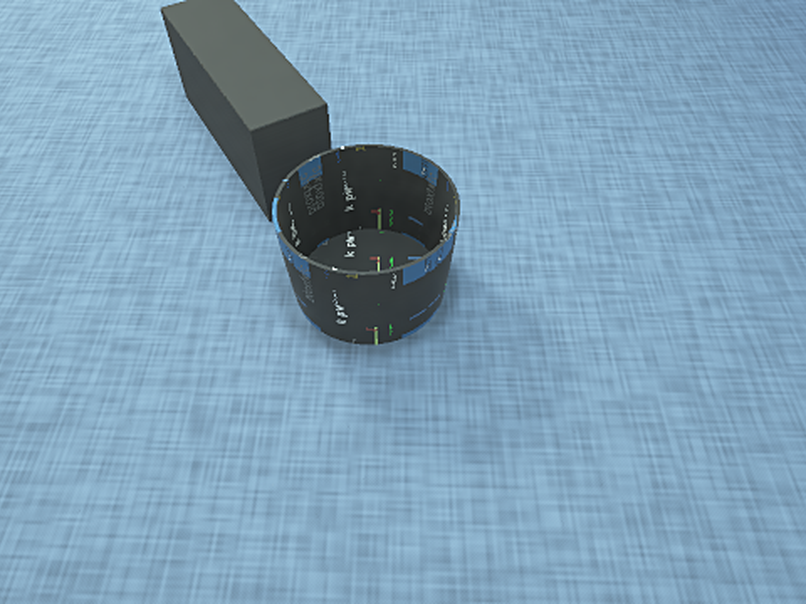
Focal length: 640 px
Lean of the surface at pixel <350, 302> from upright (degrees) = 3
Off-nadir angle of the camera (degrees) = 38
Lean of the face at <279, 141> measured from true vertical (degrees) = 0
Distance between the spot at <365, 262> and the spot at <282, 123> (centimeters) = 13.8
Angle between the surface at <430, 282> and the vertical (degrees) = 4
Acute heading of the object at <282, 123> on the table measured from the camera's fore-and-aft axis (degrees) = 32
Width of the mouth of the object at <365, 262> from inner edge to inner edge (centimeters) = 13.7
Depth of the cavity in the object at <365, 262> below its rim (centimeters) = 9.1
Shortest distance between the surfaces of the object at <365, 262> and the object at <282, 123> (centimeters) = 4.2
